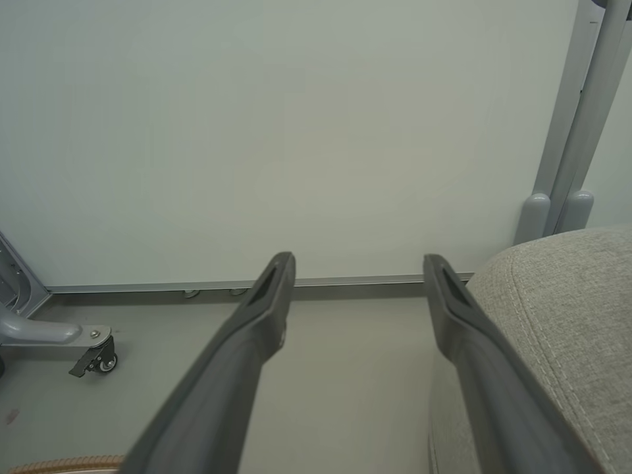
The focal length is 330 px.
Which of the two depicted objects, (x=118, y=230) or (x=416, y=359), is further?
(x=118, y=230)

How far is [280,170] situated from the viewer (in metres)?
0.491

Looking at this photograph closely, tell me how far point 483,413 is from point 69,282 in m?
0.824

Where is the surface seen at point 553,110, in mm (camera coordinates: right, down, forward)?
(314, -168, 394)

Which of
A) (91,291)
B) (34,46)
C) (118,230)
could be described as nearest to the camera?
(34,46)

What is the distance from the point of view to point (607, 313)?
0.527 feet

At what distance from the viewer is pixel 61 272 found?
2.207 ft

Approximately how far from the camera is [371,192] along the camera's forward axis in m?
0.493

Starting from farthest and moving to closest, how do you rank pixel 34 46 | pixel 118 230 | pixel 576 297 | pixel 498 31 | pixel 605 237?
pixel 118 230 → pixel 34 46 → pixel 498 31 → pixel 605 237 → pixel 576 297

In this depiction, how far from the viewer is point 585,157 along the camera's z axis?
0.419 m

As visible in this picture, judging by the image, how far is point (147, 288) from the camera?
0.673 m

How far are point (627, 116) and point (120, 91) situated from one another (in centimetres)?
68.4

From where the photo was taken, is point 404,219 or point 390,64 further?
point 404,219

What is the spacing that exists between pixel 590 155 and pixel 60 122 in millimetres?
764

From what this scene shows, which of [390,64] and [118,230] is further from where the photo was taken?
[118,230]

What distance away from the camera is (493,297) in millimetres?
225

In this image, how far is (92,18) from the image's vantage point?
1.319 feet

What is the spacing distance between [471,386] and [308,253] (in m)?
0.511

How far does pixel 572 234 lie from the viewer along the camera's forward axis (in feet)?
0.776

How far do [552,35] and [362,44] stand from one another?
0.227 meters

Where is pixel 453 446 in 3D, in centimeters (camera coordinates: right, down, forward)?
(10.2, 15.6, 22.8)

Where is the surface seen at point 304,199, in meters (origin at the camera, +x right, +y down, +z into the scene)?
(-0.017, -0.058, 0.515)

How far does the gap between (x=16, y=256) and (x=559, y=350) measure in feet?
2.844
